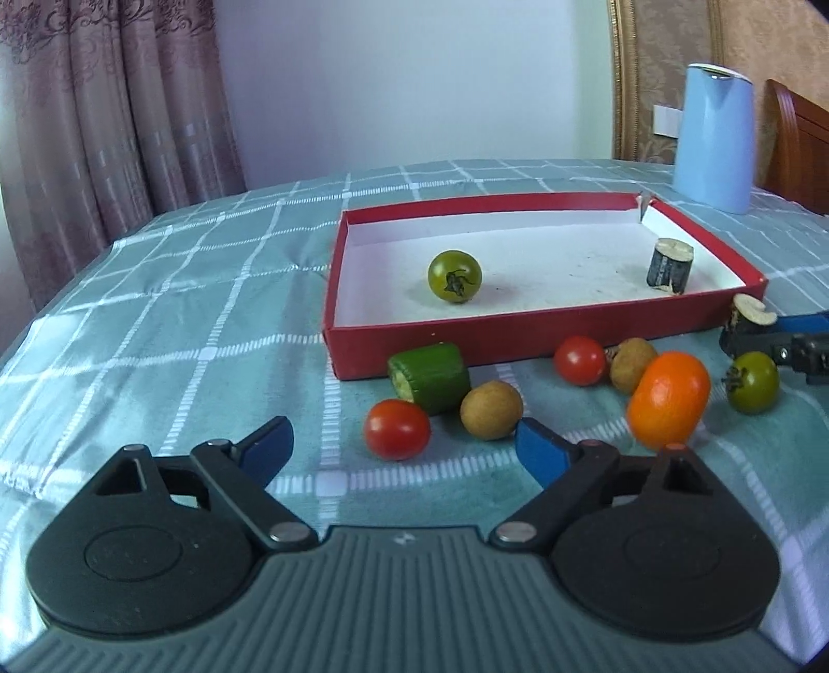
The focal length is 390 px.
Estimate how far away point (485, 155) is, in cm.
107.3
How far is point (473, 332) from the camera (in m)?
0.18
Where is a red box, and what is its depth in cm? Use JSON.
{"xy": [565, 262], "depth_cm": 28.6}
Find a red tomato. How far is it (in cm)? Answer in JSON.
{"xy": [395, 428], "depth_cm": 15.0}
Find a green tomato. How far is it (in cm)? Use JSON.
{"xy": [456, 276], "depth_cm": 23.5}
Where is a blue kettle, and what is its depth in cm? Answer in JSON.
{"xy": [703, 176], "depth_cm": 42.3}
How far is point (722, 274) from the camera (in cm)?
24.0
